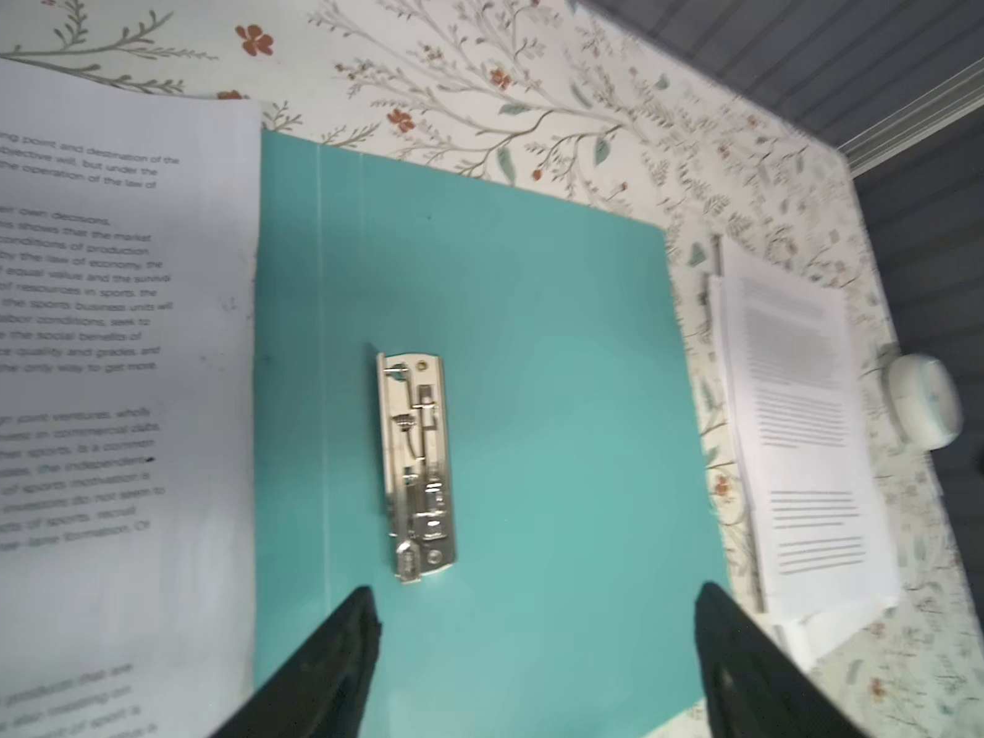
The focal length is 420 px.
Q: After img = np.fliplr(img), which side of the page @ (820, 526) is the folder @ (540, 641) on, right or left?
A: right
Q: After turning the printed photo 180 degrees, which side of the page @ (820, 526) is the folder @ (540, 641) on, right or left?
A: right
